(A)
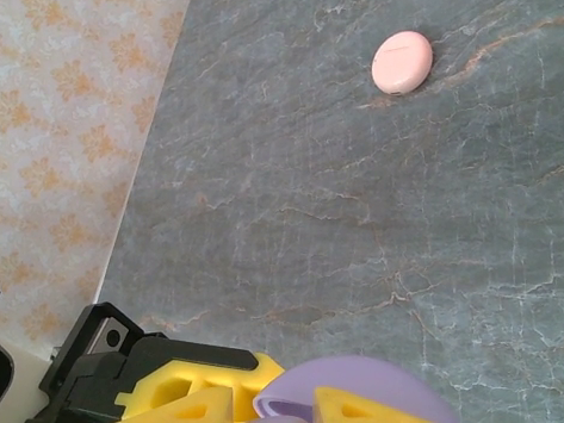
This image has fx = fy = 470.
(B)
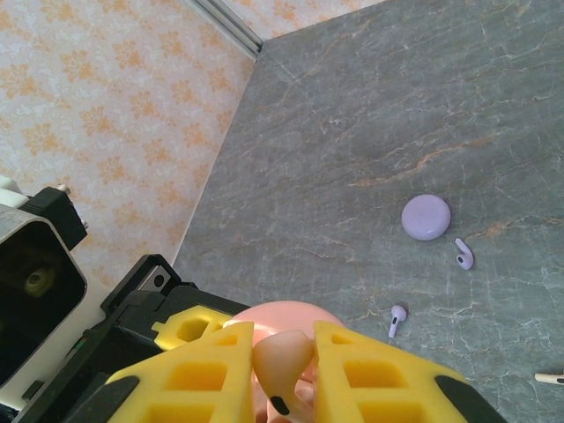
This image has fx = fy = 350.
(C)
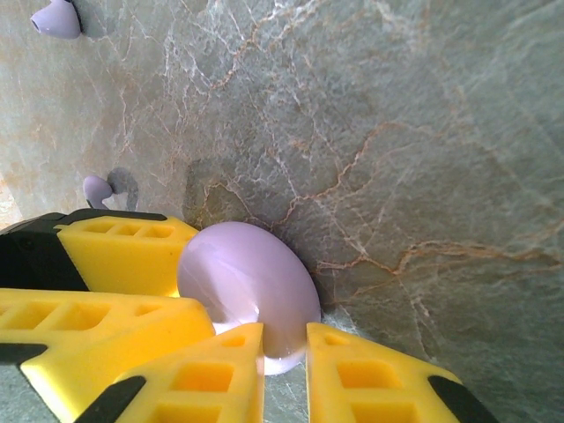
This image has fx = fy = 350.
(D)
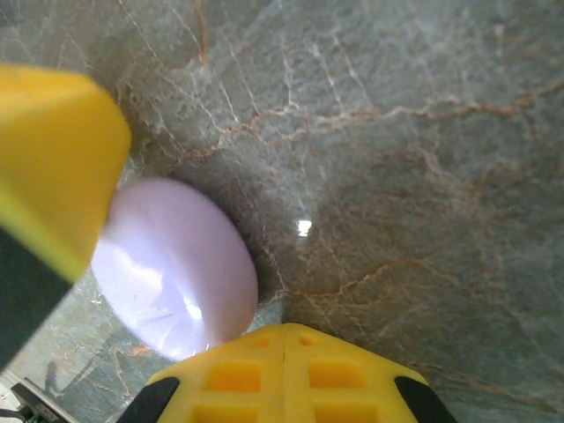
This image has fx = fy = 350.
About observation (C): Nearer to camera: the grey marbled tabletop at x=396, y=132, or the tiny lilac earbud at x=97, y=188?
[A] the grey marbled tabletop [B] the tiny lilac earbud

A

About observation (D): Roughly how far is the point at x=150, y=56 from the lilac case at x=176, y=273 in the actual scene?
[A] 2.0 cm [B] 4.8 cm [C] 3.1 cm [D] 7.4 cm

B

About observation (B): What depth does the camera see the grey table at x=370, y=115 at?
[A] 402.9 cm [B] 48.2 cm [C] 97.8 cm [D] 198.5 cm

B

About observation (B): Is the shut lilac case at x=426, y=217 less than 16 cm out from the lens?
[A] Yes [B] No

B

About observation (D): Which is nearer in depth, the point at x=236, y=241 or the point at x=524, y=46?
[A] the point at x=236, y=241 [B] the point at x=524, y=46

B

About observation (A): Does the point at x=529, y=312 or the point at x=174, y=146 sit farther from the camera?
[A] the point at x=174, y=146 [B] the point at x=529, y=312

A

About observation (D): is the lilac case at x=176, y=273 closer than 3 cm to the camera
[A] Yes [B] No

B

